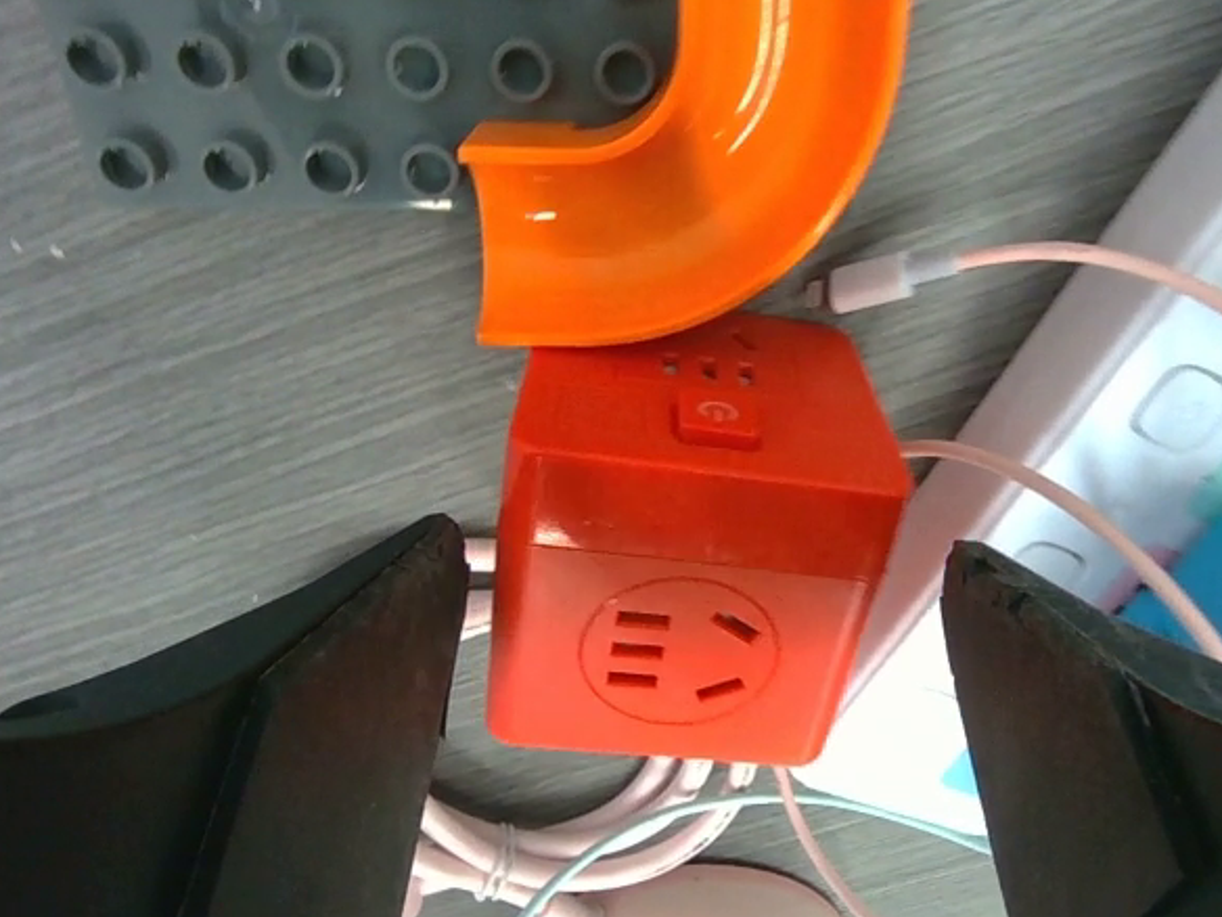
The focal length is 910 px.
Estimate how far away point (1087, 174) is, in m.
0.166
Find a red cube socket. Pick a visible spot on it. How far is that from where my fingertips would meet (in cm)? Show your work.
Where the fingertips would meet: pixel (706, 547), depth: about 14.9 cm
Red cube socket: pixel (704, 465), depth: about 12.3 cm
Forward = object depth - fingertip depth = 12.3 - 14.9 = -2.6 cm
Right of the fingertips: about 0.0 cm
Down from the fingertips: about -1.4 cm
Distance = sqrt(forward^2 + right^2 + down^2) = sqrt((-2.6)^2 + 0.0^2 + (-1.4)^2) = 3.0 cm
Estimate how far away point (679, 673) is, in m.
0.136
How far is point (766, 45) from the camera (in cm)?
12.7
